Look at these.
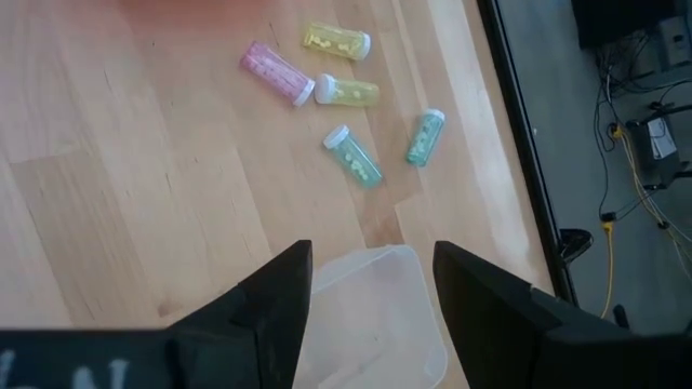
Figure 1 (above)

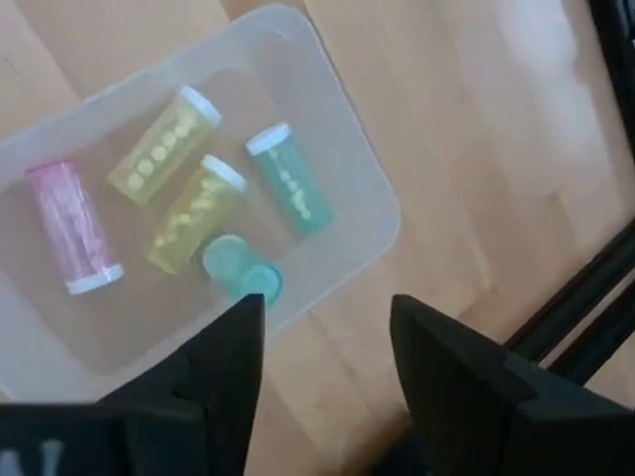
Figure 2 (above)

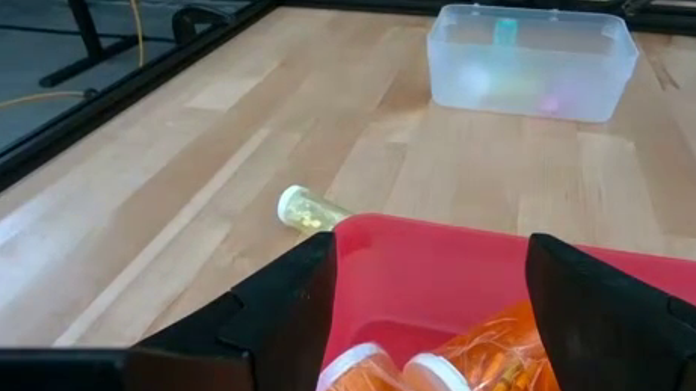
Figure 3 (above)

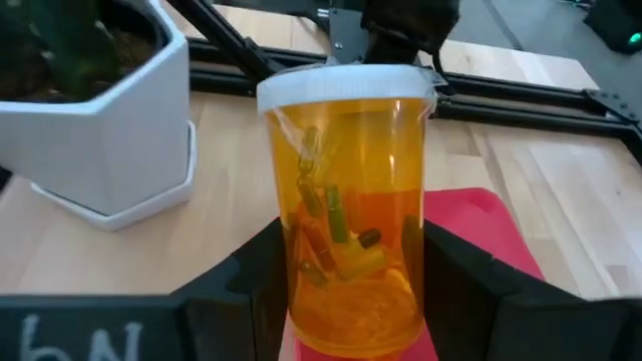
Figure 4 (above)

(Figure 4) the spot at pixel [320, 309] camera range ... 0.082 m
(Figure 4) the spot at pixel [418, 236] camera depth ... 0.087 m
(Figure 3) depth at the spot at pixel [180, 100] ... 0.506 m
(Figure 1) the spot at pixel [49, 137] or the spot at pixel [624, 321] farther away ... the spot at pixel [624, 321]
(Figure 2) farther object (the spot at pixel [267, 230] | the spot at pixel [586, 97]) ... the spot at pixel [586, 97]
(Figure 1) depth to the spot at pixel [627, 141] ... 2.520 m
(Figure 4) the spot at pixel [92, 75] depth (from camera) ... 0.184 m
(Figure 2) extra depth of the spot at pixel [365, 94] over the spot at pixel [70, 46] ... 0.073 m
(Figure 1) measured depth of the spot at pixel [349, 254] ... 0.336 m
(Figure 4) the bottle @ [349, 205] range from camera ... 0.077 m
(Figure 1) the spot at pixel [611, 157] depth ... 2.374 m
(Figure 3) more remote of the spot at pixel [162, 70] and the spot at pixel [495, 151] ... the spot at pixel [162, 70]
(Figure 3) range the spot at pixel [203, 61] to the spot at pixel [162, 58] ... 0.048 m
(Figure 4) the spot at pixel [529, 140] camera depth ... 0.419 m
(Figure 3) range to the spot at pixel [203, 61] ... 0.589 m
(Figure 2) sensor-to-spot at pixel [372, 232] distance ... 0.224 m
